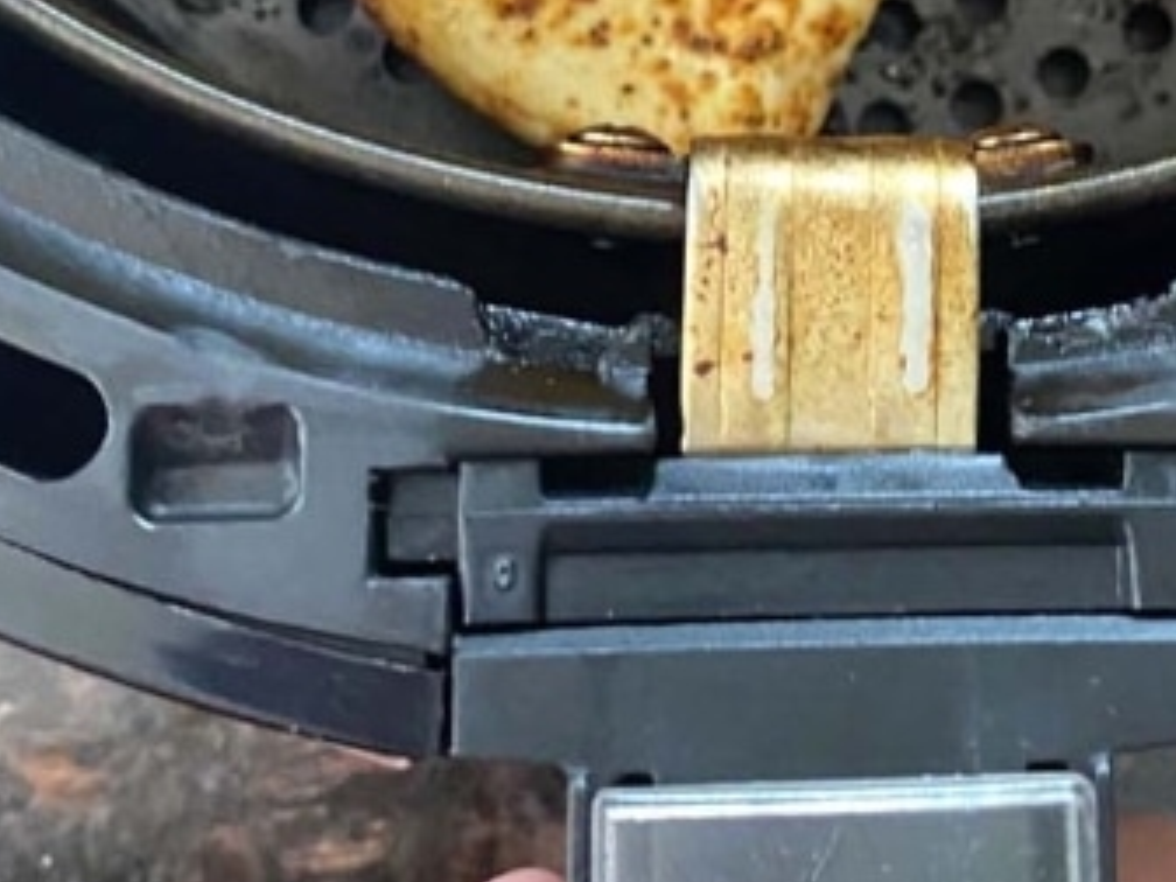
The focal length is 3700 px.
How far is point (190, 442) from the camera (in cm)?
30.7
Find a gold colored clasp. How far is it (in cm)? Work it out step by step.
Pixel: (831, 295)
Edge pixels: (810, 449), (855, 141)
Size in the image = √((855 − 810)² + (449 − 141)²) = 311 px
True size ≈ 2.6 cm
Depth = focal length × true size ÷ size in the image = 3700 × 2.6 ÷ 311 = 30.9 cm
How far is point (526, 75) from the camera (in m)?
0.42
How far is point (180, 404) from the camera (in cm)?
30.5
